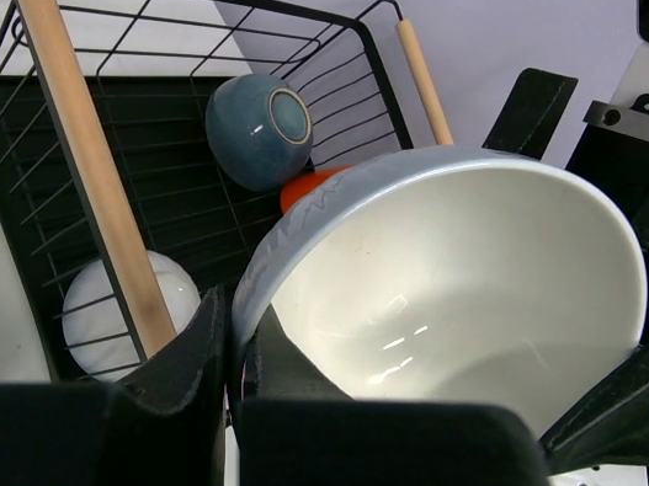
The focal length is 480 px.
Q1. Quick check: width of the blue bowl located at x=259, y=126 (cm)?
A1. 12.1 cm, roughly.

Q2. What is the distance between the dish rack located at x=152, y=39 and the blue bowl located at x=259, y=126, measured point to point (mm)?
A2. Approximately 187 mm.

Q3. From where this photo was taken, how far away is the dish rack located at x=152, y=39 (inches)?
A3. The camera is 22.7 in from the dish rack located at x=152, y=39.

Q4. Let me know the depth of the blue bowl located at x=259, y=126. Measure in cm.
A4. I'd say 51.5 cm.

